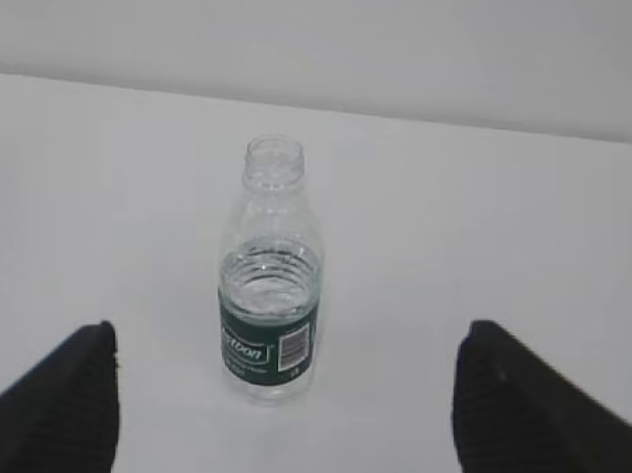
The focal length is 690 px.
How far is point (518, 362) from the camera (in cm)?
9.9
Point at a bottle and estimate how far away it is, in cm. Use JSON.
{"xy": [273, 247], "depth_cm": 36.1}
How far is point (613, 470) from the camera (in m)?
0.075
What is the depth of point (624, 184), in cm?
61.3
